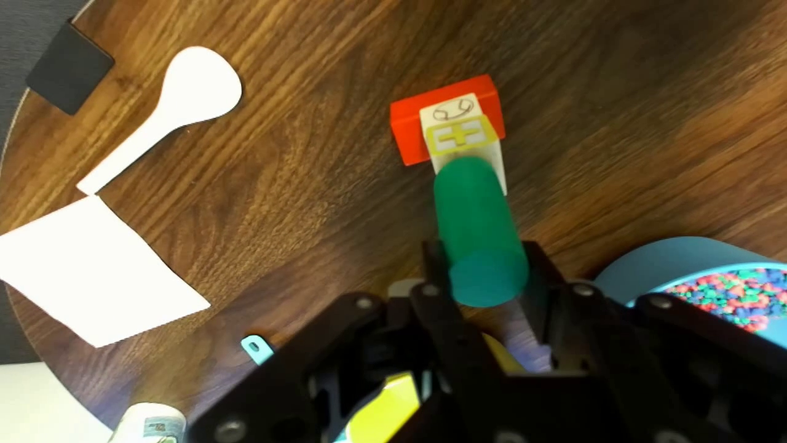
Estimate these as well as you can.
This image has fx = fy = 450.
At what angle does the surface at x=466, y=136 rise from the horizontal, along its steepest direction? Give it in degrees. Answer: Roughly 87°.
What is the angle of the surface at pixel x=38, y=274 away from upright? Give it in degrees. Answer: Roughly 90°.
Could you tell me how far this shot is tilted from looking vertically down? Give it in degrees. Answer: Roughly 38°.
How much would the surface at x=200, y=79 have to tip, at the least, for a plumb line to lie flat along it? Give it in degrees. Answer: Roughly 87°.
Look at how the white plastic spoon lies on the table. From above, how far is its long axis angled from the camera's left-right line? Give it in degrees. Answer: Roughly 38°.
